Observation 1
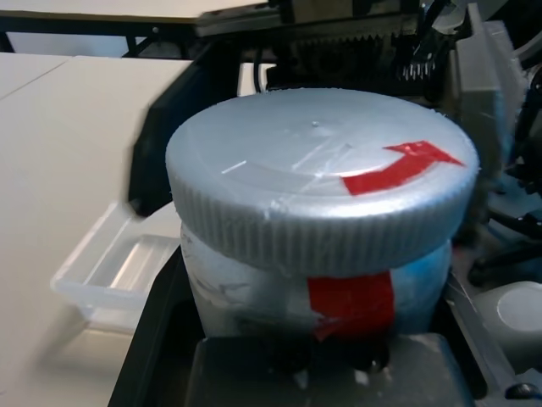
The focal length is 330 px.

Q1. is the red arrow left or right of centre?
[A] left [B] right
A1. [B] right

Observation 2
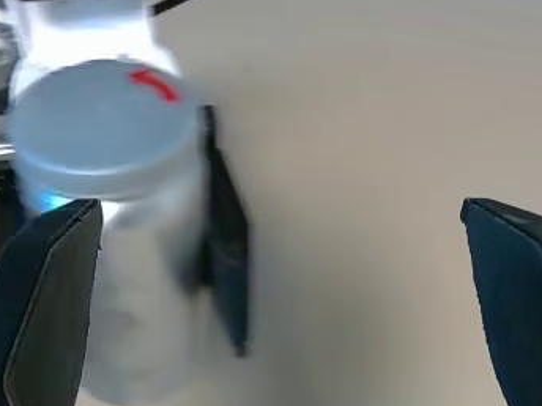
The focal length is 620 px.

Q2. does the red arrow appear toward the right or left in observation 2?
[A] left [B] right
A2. [A] left

